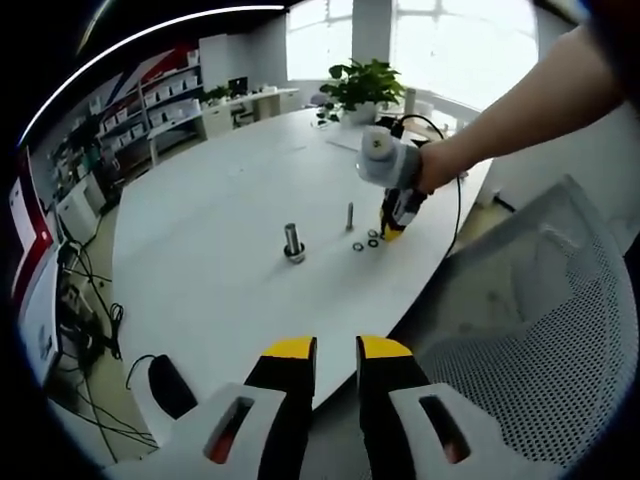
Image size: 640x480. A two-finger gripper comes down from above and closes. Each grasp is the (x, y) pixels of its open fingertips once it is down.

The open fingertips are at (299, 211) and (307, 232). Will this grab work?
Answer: No

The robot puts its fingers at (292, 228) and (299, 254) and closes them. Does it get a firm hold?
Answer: Yes

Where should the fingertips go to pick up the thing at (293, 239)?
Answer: [[282, 246], [303, 237]]

